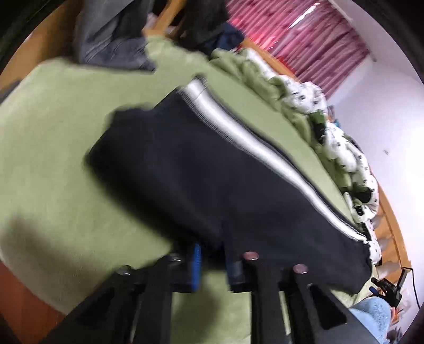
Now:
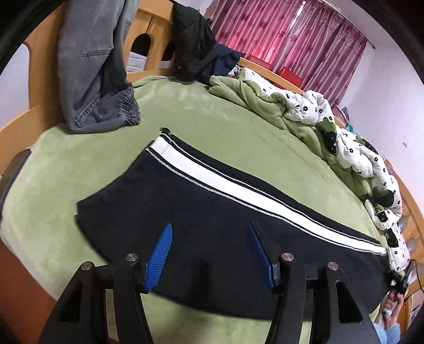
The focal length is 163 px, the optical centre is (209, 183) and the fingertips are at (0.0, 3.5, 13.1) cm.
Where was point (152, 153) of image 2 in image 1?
[184, 98]
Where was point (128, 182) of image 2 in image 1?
[157, 121]
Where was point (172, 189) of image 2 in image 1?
[201, 137]
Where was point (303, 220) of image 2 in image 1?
[312, 193]
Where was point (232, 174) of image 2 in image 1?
[259, 136]
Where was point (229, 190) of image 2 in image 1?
[255, 151]
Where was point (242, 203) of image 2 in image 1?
[267, 167]
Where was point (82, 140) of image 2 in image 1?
[90, 74]
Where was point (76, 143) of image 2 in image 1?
[83, 75]
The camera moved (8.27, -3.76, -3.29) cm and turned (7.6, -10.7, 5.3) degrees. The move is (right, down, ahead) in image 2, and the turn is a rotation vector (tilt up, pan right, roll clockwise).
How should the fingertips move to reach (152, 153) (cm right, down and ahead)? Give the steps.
Match in image 1: (184, 98)
Lens distortion: noticeable, but triangulation still works here
With the camera's turn undone = (184, 98) rotated by (-7.6, 10.7, -5.3) degrees = (209, 126)
Disparity in x = 209 - 152 = 57 px
Pixels from centre = 209 - 209 = 0 px
Depth = (focal length × move right - pixels from centre × move ahead) / disparity = (163 × 8.27 - 0 × (-3.29)) / 57 = (1348.01 - 0) / 57 = 1348.01 / 57 = 23.6 cm
Right of the camera ≈ -8.7 cm
Down from the camera ≈ -4.5 cm
Offset = (right, down, depth) - fingertips = (-8.7, -4.5, 23.6) - (0.0, 3.5, 13.1) = (-8.7, -8.0, 10.5) cm
Between the fingers? no
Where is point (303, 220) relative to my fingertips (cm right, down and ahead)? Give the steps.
Match in image 1: (312, 193)
Lens distortion: too large to triangulate
Depth by eye ≈ 28.5 cm
Right of the camera ≈ 19.0 cm
Down from the camera ≈ 7.5 cm
Offset = (right, down, depth) - fingertips = (19.0, 7.5, 28.5) - (0.0, 3.5, 13.1) = (19.0, 4.0, 15.4) cm
Between the fingers? no
